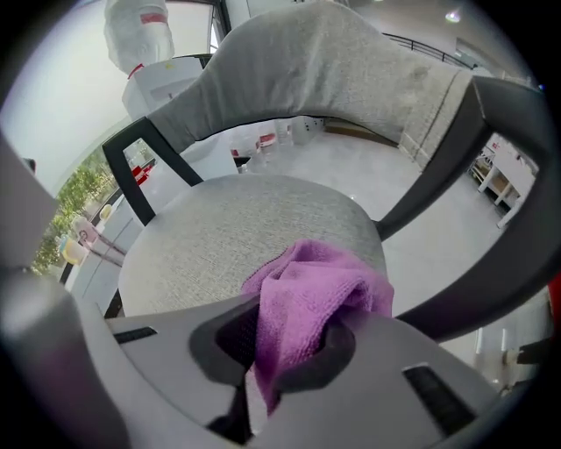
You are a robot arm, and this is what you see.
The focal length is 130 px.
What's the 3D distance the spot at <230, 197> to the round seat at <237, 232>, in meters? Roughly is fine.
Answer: about 0.09 m
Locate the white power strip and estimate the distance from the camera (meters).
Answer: not in the image
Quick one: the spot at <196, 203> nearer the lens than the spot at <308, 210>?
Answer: no
